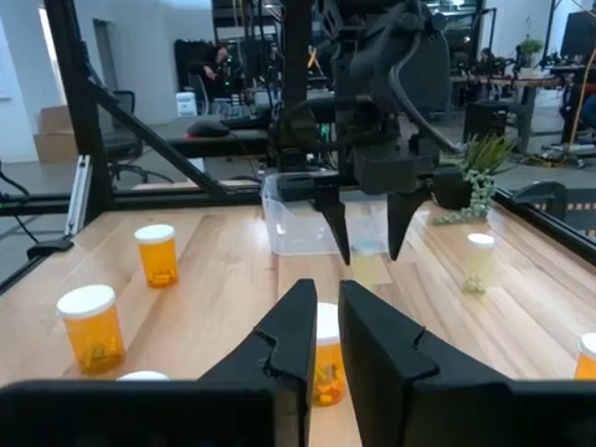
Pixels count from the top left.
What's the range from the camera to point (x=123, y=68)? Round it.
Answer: Around 181 in.
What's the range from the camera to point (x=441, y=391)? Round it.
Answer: Around 2 in.
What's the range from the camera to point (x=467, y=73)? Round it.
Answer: Around 165 in.
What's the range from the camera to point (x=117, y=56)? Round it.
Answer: Around 179 in.
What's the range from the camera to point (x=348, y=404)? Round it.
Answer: Around 12 in.
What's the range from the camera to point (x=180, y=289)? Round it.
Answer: Around 19 in.
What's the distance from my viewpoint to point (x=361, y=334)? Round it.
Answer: 3 in or so.
